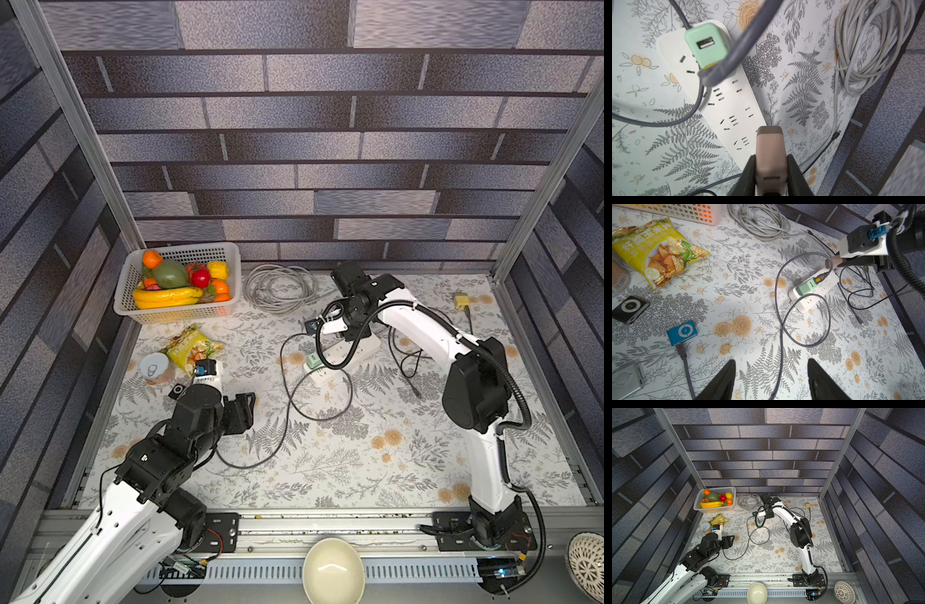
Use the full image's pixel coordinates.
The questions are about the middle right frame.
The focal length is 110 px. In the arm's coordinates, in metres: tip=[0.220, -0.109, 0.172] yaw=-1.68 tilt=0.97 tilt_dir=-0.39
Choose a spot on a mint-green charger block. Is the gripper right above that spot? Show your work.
Mint-green charger block: at (805, 287)
Where the gripper would land: (741, 361)
Error right in the picture: about 0.136 m
Error up in the picture: about 0.160 m
Picture right, in the arm's axes = (cos(yaw), sin(yaw)) = (cos(-1.68), sin(-1.68)) = (-0.109, -0.994)
Picture up, in the arm's axes = (-sin(yaw), cos(yaw)) = (0.994, -0.109)
Move = error right * picture right + error up * picture up = 0.136 * (-0.109, -0.994) + 0.160 * (0.994, -0.109) = (0.144, -0.153) m
New position = tip + move = (0.220, -0.109) + (0.144, -0.153) = (0.364, -0.262) m
Length of the move = sqrt(0.144^2 + (-0.153)^2) = 0.210 m
Lined up (within 0.02 m)? 0.210 >= 0.02, so no
